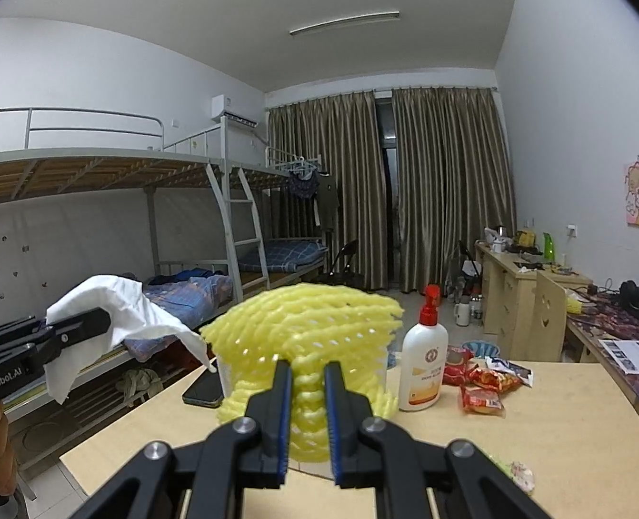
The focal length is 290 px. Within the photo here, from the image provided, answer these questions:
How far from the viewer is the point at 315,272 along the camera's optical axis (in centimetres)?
379.4

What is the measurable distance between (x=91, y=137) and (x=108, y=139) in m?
0.179

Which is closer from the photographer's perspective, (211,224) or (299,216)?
(211,224)

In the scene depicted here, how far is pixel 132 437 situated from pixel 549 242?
8.921 ft

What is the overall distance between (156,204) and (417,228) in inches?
117.57

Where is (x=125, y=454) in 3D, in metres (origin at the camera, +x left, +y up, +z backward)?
(0.285, -0.275, -0.284)

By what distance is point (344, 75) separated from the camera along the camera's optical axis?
11.899ft

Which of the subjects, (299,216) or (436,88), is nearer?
(436,88)

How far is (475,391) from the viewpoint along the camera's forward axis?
400 mm

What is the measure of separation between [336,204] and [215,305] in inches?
97.68

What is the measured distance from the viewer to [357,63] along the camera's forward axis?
327.1cm

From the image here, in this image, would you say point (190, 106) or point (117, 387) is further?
point (190, 106)

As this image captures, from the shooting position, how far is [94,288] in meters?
0.157

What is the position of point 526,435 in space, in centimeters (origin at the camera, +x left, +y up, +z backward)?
(-31.6, -24.8, -29.2)

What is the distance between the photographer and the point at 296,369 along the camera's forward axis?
0.112 meters

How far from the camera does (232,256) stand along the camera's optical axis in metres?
1.883

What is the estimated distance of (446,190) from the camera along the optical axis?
3.355 m

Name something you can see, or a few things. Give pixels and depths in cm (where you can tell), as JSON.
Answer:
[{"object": "table", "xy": [545, 446]}, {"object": "clear plastic container", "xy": [225, 376]}, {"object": "tissue", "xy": [117, 313], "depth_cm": 16.2}, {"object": "yellow foam fruit net", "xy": [307, 322]}, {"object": "black phone", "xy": [205, 391], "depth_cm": 45.9}]
